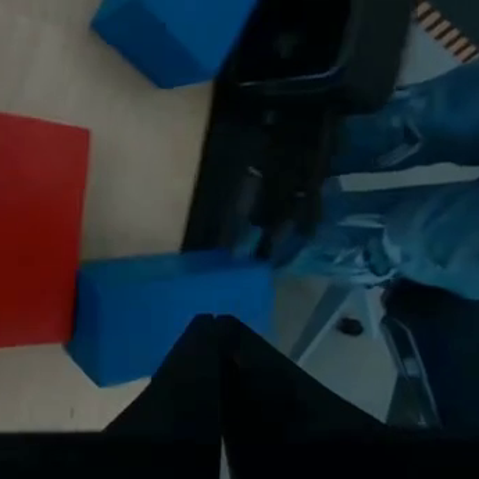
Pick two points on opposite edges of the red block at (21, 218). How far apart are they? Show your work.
True span ≈ 6.2 cm
Opposite edges: (13, 344), (28, 118)
Span in pixels = √((28 − 13)² + (344 − 118)²) = 226 px
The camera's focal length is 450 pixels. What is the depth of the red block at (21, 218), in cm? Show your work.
Distance = focal length × true span / span in pixels = 450 × 6.2 / 226 = 12.3 cm
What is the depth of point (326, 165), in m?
0.146
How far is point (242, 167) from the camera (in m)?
0.164
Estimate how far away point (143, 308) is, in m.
0.131
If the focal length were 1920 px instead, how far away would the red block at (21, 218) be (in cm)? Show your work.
Distance = focal length × true span / span in pixels = 1920 × 6.2 / 226 = 52.7 cm
